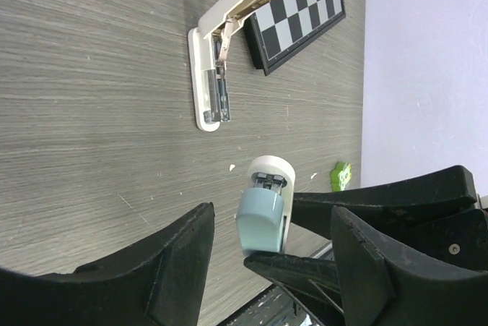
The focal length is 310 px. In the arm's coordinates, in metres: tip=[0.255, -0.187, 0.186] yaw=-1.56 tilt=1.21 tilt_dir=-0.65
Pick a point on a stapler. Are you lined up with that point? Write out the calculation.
Stapler: at (221, 20)
Where the gripper would land, going straight down: (265, 207)
Offset right in the picture ≈ 0.097 m, ignoring height (the point only appears left of the landing spot because of the viewpoint)
Offset up in the picture ≈ 0.149 m
Picture right, in the arm's axes = (cos(yaw), sin(yaw)) = (cos(-1.56), sin(-1.56)) = (0.011, -1.000)
Picture up, in the arm's axes = (-sin(yaw), cos(yaw)) = (1.000, 0.011)
Move = offset right * picture right + offset up * picture up = 0.097 * (0.011, -1.000) + 0.149 * (1.000, 0.011) = (0.150, -0.095) m
New position = tip + move = (0.255, -0.187) + (0.150, -0.095) = (0.405, -0.282) m
Length of the move = sqrt(0.150^2 + (-0.095)^2) = 0.178 m
Lined up (within 0.02 m)? 0.178 >= 0.02, so no
